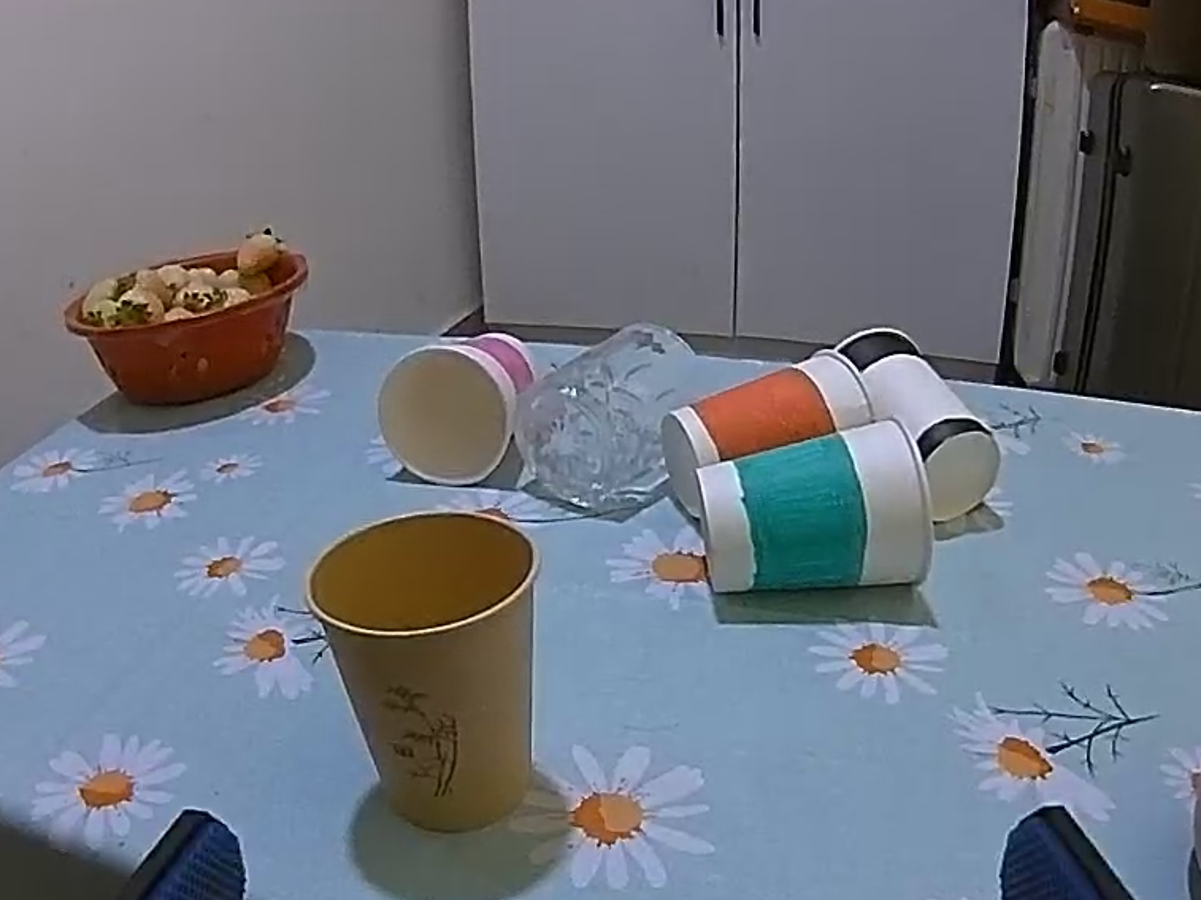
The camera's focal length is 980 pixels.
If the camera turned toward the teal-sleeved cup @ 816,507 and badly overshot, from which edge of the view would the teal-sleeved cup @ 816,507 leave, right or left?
left
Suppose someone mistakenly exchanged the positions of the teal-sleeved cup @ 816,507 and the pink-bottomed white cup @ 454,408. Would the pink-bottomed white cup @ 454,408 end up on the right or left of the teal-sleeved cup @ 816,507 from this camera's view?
right
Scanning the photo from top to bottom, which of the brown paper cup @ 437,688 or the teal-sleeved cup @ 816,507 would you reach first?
the teal-sleeved cup
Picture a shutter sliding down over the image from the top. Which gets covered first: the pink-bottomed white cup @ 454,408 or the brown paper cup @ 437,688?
the pink-bottomed white cup
